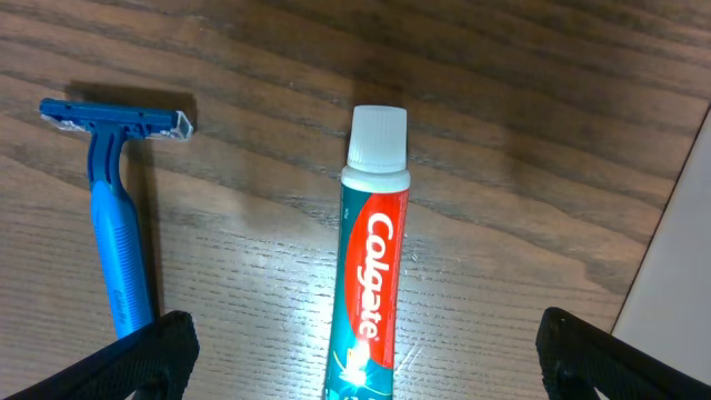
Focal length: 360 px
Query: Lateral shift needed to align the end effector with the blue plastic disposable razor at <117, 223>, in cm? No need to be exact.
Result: left 8
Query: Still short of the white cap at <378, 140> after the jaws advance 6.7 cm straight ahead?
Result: nope
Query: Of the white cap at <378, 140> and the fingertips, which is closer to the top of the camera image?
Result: the white cap at <378, 140>
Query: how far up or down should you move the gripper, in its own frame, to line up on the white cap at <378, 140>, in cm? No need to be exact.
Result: up 4
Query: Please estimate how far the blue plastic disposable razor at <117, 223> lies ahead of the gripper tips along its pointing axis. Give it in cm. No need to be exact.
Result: 3
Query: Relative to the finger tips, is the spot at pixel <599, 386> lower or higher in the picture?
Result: lower
